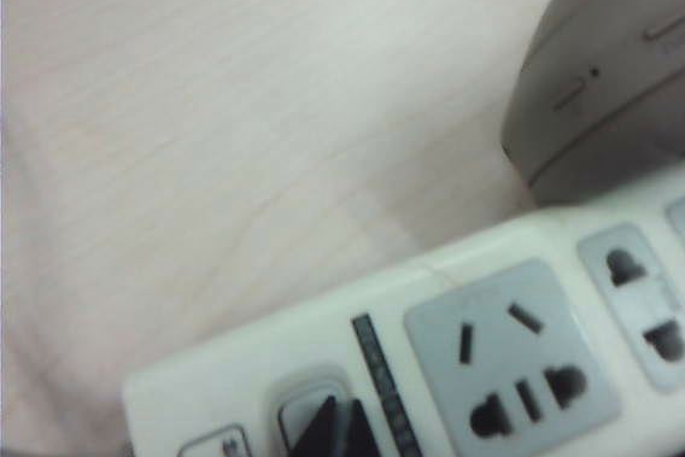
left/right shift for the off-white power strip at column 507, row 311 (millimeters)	right 32
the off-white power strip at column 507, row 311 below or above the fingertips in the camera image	above
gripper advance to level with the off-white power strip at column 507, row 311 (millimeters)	21
